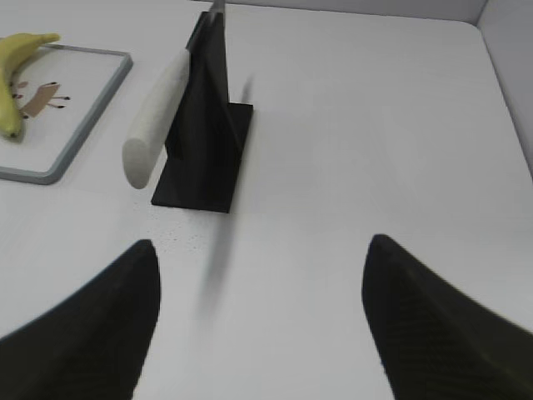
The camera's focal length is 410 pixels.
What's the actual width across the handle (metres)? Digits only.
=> 0.023
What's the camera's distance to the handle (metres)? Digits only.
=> 0.263
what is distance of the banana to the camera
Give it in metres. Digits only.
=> 0.513
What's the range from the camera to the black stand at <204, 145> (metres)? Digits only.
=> 0.387
